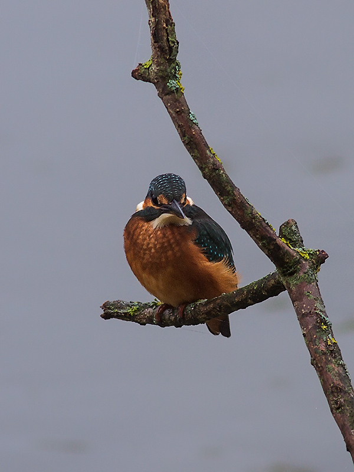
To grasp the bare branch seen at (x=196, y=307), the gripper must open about 14 mm.
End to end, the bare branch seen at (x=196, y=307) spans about 123 mm.
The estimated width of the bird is 70 mm.
